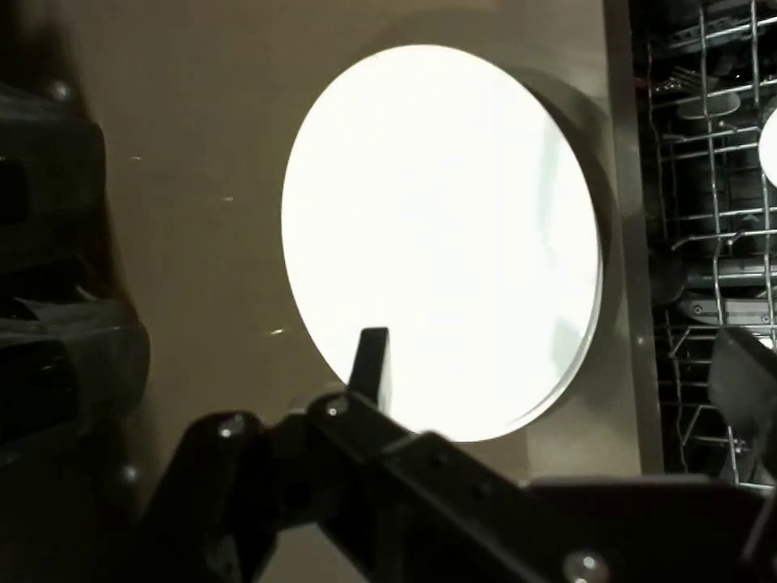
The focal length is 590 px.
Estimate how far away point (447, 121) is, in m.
0.296
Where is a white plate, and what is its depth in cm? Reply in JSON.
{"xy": [442, 236], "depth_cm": 31.4}
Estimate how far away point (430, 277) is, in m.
0.322
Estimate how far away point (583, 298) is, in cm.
26.8
